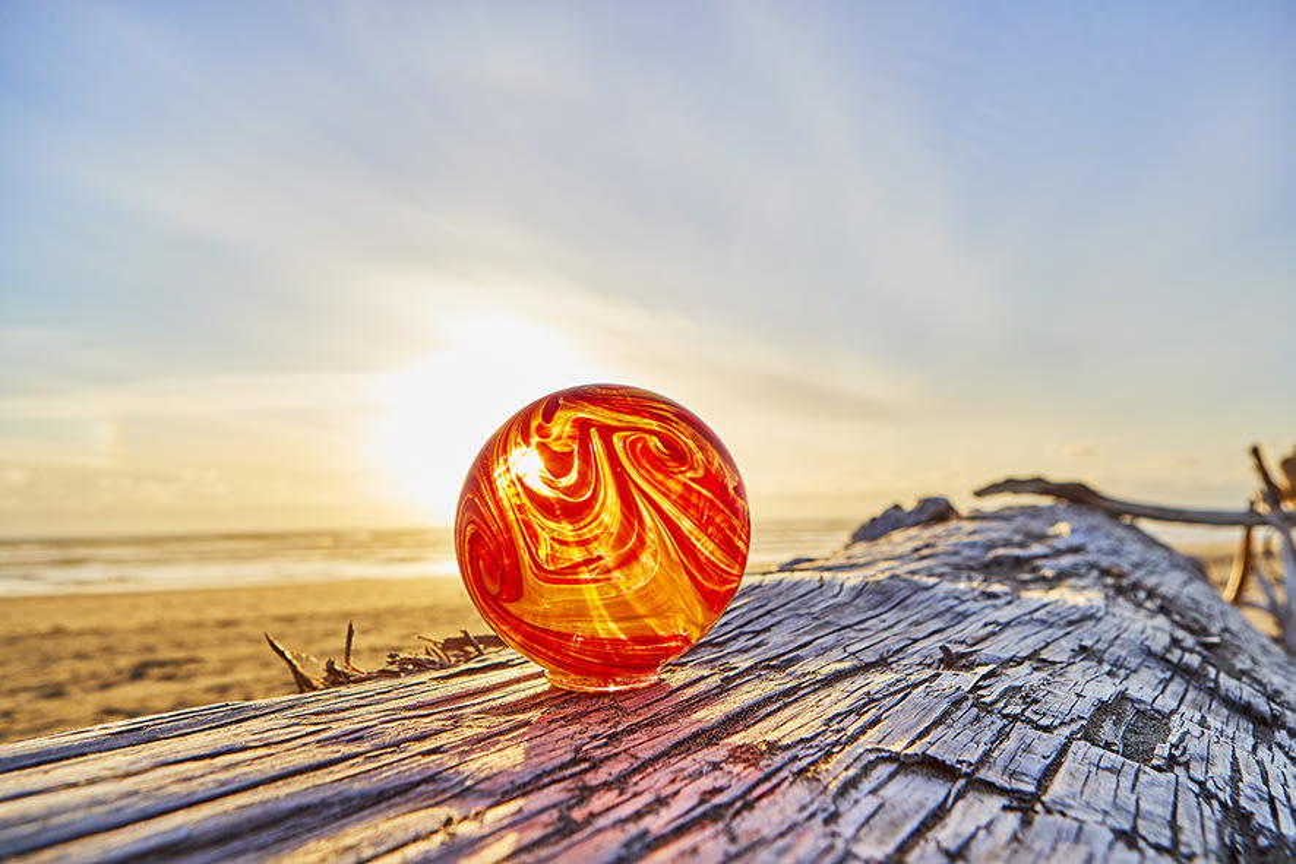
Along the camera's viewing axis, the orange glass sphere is 11 inches out.
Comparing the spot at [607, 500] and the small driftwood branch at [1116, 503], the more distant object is the small driftwood branch at [1116, 503].
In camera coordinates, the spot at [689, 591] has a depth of 12 inches.
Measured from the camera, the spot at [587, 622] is 11 inches away.
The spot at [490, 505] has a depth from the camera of 12 inches.
